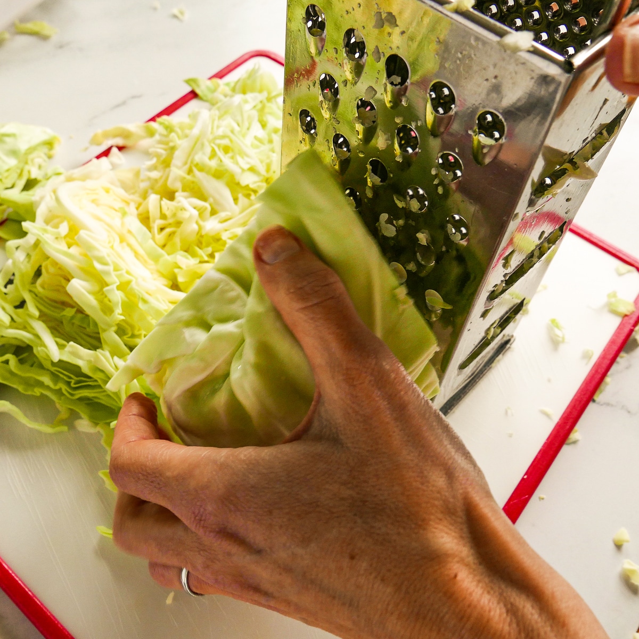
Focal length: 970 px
Prompt: How long would a straight line from the spot at pixel (315, 468) to the cabbage wedge located at (252, 342) be? (in cm)
Response: 6.3 cm

Prompt: What's the depth to the cabbage wedge located at (252, 342)? (in cm)
Response: 41.3 cm

Prompt: Please report how much more distance separates the camera from the spot at pixel (214, 216) than from the spot at pixel (497, 245). (in cm)
Response: 21.6 cm

Prompt: What's the depth of the spot at pixel (337, 92) in this frame? (in cm)
Response: 40.0 cm

